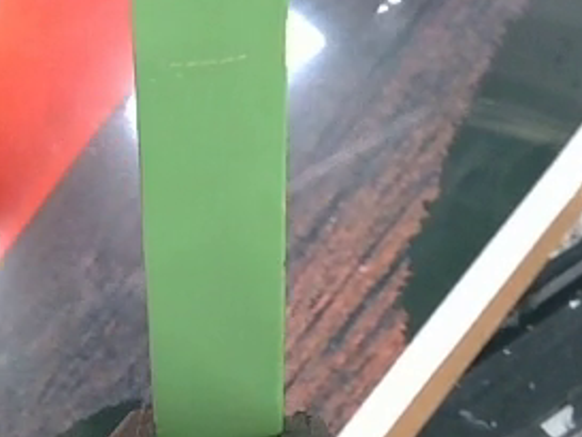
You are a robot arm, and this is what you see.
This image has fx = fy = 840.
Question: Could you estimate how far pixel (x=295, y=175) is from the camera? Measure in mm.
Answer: 259

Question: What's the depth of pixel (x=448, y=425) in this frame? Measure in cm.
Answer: 31.8

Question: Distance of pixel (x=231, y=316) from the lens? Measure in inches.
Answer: 4.8

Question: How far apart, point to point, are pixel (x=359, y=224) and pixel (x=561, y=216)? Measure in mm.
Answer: 88

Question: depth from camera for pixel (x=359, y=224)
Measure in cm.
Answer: 27.4

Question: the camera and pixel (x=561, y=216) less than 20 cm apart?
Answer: No

